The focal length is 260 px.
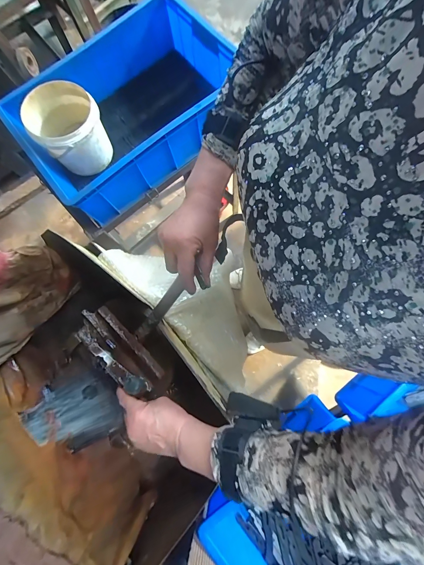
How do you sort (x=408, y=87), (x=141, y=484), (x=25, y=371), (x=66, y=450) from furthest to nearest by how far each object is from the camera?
(x=141, y=484) → (x=25, y=371) → (x=66, y=450) → (x=408, y=87)

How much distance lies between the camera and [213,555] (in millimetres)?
449

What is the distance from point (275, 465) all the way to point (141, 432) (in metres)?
0.20

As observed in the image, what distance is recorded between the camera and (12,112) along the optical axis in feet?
2.04

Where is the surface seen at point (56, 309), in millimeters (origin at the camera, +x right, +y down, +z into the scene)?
(-322, 54, 555)

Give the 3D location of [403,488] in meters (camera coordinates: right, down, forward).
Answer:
(0.124, 0.133, 0.180)

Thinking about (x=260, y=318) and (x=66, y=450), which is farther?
(x=260, y=318)

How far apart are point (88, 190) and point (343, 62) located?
1.700 ft

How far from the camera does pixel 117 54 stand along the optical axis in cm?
68.6

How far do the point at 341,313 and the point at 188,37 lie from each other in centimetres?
87.9

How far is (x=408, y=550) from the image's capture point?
189mm

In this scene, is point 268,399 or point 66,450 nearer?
point 66,450

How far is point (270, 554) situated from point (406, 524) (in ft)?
1.75

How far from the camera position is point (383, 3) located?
0.14 meters

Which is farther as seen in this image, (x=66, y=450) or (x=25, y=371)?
(x=25, y=371)

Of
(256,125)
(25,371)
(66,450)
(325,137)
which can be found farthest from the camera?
(25,371)

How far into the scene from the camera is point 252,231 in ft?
0.76

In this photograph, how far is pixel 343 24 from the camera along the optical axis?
0.16m

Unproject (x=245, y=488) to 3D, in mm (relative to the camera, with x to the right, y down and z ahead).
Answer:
(34, 211, 286)

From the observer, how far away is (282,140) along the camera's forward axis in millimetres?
204

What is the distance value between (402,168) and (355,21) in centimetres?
10.4

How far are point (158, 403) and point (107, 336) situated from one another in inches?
5.33

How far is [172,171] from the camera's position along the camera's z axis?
2.262ft
